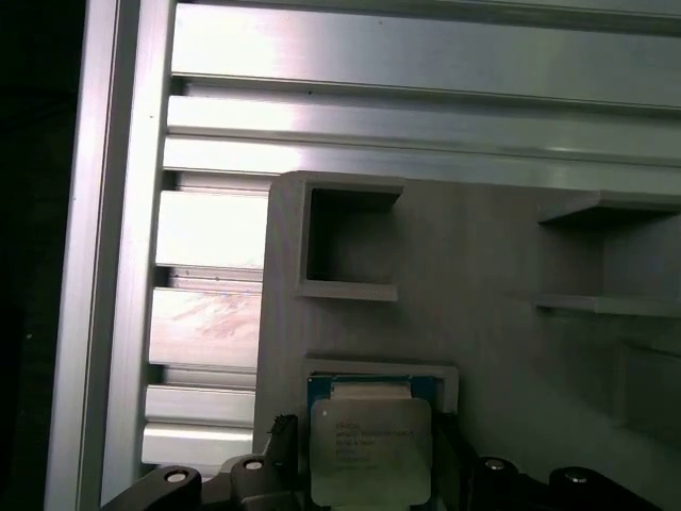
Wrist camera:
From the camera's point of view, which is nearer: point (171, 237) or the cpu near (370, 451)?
The cpu near (370, 451)
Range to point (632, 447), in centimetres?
16.4 cm
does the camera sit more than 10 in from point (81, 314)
No
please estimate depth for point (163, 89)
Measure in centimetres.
17.3 cm
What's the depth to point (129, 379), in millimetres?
169 mm
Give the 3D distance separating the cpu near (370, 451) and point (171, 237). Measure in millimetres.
112 mm
